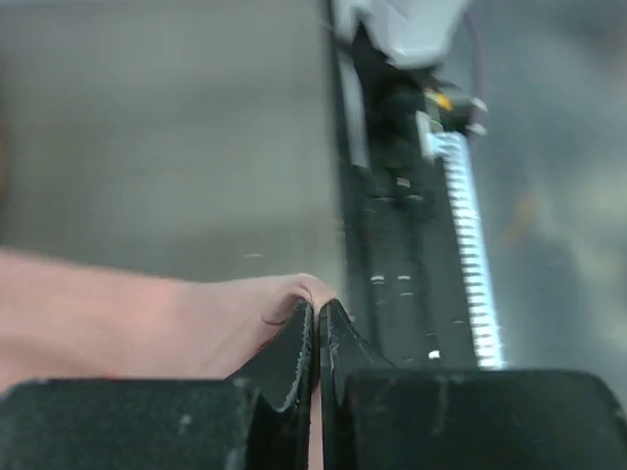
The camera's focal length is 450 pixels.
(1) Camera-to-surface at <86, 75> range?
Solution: around 56.1 centimetres
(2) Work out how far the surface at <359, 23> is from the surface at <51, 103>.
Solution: around 38.6 centimetres
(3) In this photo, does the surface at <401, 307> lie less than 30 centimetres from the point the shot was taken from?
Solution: no
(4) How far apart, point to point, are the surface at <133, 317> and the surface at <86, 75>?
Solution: around 38.5 centimetres
